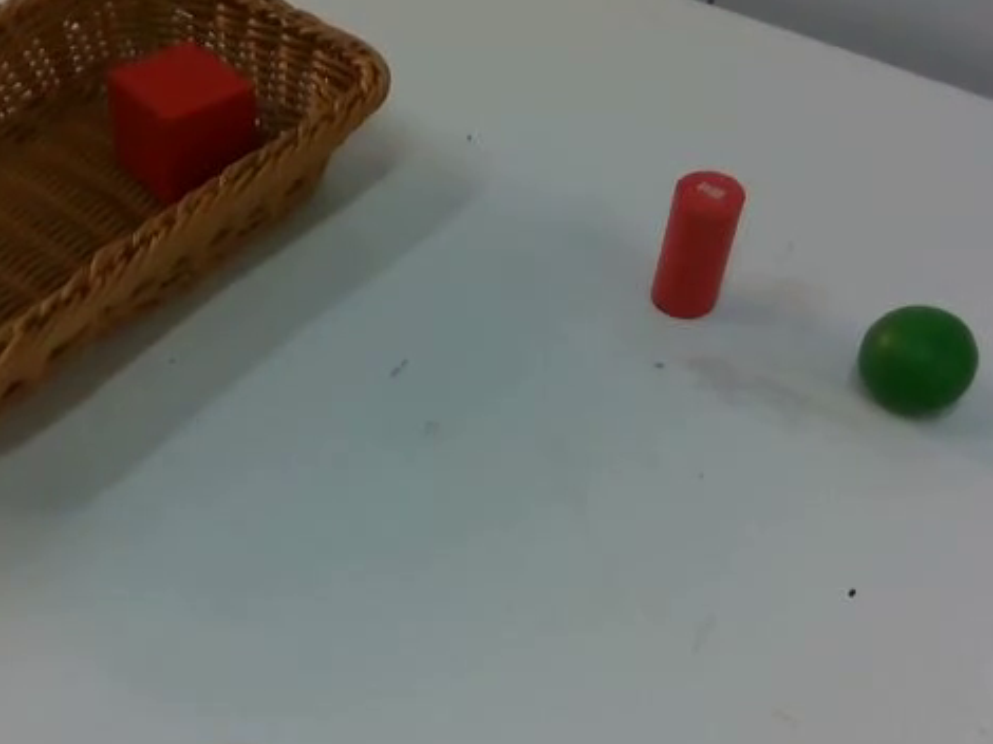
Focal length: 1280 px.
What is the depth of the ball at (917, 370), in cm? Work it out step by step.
Actual size ≈ 4.3 cm
Endpoints: (917, 307), (917, 415)
Size in pixels = 415 - 307 = 108 px
Depth = focal length * actual size / size in pixels = 1280 * 4.3 / 108 = 51.0 cm
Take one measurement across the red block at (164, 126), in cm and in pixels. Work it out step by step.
Actual size ≈ 7.3 cm
Endpoints: (115, 144), (254, 96)
Size in pixels = sqrt((254 - 115)^2 + (144 - 96)^2) = 147 px
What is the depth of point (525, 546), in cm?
49.7
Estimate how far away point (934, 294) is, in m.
0.590
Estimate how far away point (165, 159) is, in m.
0.588
